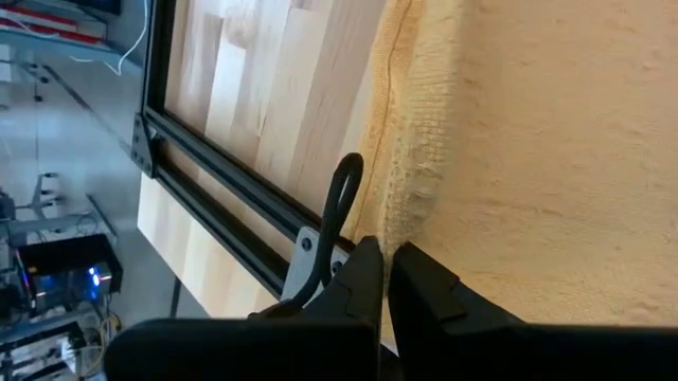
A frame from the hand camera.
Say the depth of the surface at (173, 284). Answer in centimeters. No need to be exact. 212 centimeters.
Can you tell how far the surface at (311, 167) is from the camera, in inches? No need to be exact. 10 inches.
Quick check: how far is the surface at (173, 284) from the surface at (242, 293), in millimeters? 2070 millimeters.
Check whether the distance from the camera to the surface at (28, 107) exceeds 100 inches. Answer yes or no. Yes.
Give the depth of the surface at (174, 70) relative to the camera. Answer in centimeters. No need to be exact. 39 centimeters.
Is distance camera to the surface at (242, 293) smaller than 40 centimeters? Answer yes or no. Yes.
